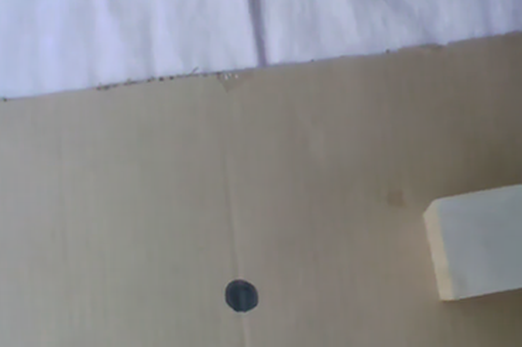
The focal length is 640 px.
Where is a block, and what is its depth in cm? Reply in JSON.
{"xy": [484, 229], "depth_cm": 37.1}
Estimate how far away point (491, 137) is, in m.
0.438
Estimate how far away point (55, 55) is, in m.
0.448
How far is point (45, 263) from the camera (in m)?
0.430
